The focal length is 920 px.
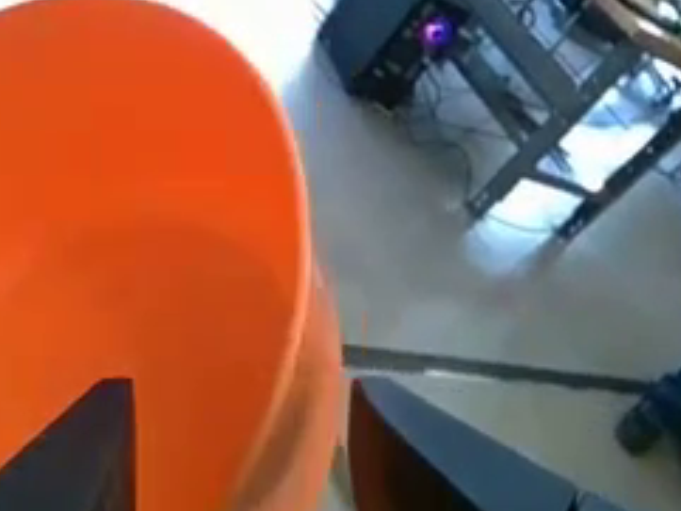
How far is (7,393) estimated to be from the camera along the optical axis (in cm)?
16.4

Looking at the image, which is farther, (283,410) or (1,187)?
(1,187)

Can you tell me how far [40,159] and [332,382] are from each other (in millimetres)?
76

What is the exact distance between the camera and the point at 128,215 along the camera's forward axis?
166 mm

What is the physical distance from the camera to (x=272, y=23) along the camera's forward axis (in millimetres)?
3763

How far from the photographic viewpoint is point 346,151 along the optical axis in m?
3.315

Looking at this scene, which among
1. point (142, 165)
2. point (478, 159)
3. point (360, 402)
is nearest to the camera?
point (360, 402)

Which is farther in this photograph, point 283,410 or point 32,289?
point 32,289

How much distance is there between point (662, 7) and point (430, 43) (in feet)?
2.659

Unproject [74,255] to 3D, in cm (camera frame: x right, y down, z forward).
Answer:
(-5.1, 0.0, 17.0)

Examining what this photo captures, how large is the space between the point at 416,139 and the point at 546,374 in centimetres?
117.4

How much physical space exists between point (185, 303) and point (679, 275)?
4568 millimetres

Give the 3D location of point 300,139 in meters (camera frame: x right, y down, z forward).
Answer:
(-0.147, -0.391, 3.163)

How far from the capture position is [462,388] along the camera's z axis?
264.2 cm

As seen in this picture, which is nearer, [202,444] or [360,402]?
[360,402]

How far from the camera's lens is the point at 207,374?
149mm

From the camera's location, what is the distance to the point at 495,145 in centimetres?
407.1

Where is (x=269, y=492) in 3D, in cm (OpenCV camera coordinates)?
(-0.9, 2.8, 10.9)

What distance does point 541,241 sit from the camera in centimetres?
377.6

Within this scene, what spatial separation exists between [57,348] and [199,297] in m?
0.032

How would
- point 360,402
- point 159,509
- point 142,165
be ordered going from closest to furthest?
point 360,402
point 159,509
point 142,165

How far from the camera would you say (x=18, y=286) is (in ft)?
0.564

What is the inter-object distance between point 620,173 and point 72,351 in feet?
12.674
